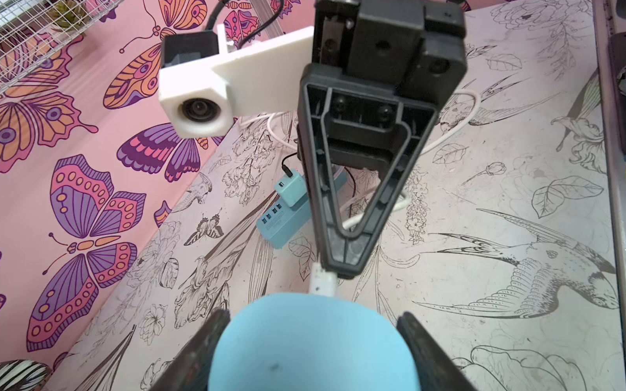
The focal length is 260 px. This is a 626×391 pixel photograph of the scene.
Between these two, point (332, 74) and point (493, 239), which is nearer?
point (332, 74)

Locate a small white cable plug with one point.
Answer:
[322, 280]

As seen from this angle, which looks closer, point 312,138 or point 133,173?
point 312,138

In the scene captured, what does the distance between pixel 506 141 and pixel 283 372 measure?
1.300 ft

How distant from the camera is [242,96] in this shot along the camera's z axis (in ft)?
0.464

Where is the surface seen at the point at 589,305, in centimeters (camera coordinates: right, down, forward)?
(23.9, 8.9, 23.4)

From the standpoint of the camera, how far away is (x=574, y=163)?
0.295 m

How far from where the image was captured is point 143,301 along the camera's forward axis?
48.6cm

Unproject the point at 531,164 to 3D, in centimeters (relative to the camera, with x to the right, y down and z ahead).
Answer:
(26.4, -3.6, 31.5)

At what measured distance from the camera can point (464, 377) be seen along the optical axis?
0.068 metres

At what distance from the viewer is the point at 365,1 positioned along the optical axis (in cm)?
9.8

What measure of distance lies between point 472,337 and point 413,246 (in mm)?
101

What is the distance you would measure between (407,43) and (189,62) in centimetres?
10.1

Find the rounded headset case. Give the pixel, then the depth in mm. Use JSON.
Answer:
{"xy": [308, 356], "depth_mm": 75}

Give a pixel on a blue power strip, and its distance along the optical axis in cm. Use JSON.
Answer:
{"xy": [280, 223], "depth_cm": 40.2}

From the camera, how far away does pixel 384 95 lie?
4.52 inches

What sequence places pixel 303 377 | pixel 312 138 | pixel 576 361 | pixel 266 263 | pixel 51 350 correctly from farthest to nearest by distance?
pixel 51 350, pixel 266 263, pixel 576 361, pixel 312 138, pixel 303 377

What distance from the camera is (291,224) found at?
0.406 m

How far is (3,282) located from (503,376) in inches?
27.92

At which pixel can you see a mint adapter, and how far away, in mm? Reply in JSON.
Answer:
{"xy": [290, 188], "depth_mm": 374}

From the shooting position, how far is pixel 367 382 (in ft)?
0.237
